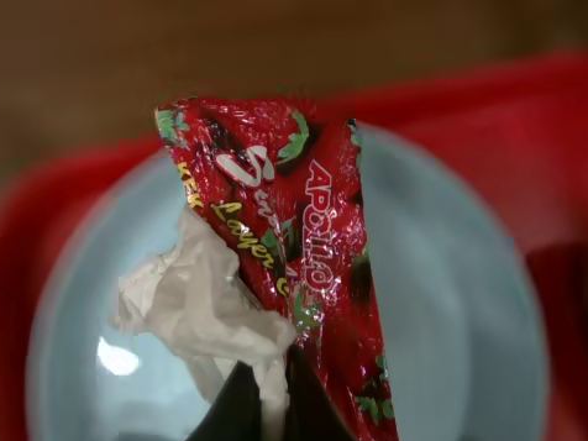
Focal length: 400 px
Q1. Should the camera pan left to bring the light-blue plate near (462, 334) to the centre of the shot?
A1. no

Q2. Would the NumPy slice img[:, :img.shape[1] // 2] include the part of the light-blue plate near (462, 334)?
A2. no

